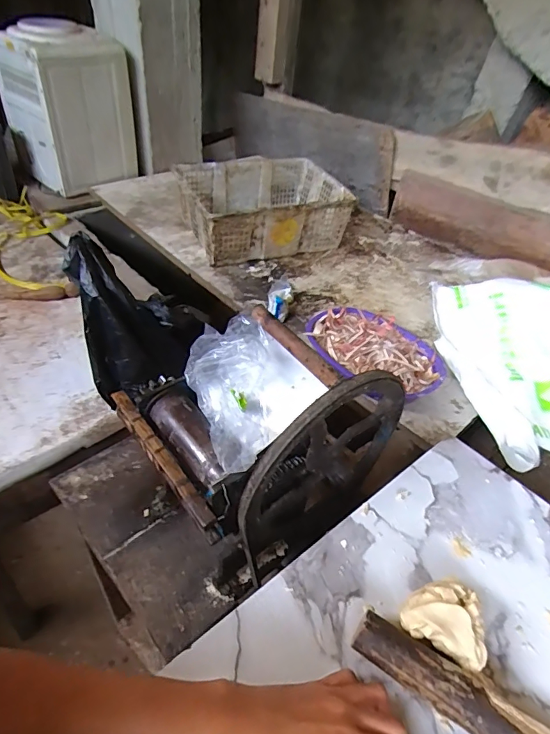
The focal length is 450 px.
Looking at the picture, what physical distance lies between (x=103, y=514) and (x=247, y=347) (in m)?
0.381

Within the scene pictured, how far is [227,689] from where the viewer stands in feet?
1.075

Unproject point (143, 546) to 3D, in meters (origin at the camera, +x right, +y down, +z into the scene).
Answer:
(-0.200, 0.272, 0.684)

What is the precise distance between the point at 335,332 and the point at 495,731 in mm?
731

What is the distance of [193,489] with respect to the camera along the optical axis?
50.4 centimetres

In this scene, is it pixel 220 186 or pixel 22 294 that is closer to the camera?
pixel 22 294

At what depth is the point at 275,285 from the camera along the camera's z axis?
3.793 ft

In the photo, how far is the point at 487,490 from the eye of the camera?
54.1 centimetres

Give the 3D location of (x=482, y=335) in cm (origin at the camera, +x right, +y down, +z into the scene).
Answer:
(44.1, -6.7, 95.8)

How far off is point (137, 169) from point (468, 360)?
1.414 meters

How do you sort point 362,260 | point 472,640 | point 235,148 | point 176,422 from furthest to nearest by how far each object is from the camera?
point 235,148
point 362,260
point 176,422
point 472,640

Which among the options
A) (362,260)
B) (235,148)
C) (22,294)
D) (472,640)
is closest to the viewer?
(472,640)

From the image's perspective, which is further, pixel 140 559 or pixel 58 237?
pixel 58 237

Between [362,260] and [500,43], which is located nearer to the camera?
[362,260]

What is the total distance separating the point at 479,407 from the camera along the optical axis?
0.900m

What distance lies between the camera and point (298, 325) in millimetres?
1117

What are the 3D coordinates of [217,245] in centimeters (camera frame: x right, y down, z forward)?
(-15.9, -33.2, 123.5)

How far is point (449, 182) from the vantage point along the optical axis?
4.627ft

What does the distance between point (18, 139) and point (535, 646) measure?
1935 millimetres

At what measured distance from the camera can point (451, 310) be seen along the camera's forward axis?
1.004 meters

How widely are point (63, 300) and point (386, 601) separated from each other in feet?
3.374

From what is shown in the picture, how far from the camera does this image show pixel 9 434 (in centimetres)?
82.8

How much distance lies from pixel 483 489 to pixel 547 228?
1073 mm
